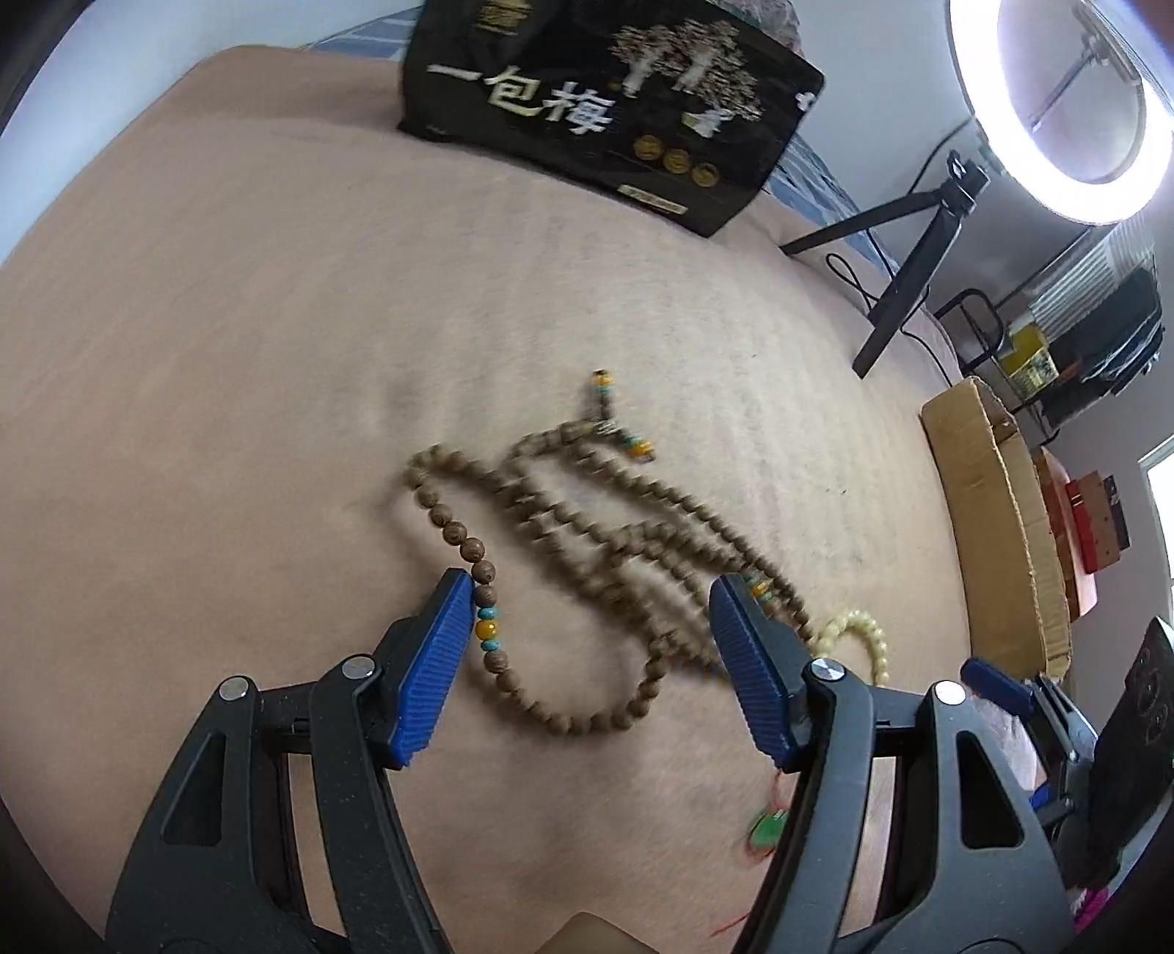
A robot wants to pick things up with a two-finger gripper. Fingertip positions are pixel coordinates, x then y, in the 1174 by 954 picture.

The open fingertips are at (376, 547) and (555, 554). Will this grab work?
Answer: No

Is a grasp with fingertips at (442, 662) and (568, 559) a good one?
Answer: No

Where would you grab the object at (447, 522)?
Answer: [[421, 586], [509, 516]]

